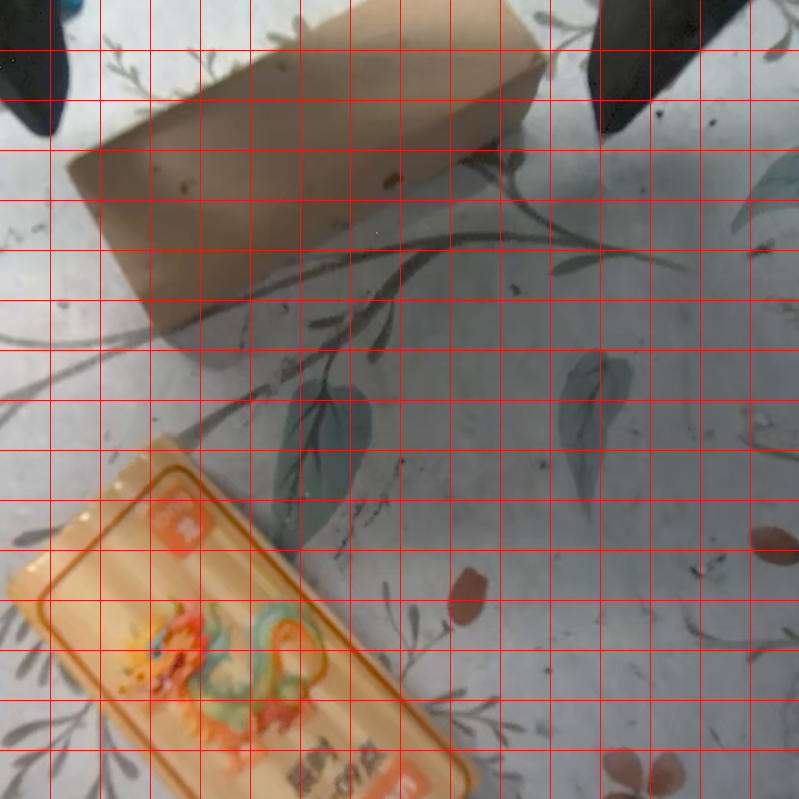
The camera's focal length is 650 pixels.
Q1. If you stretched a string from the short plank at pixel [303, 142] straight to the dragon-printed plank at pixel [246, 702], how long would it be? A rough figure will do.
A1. 8cm

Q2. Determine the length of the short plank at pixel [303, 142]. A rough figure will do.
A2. 7cm

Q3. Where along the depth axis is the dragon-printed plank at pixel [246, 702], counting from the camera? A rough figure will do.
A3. 8cm

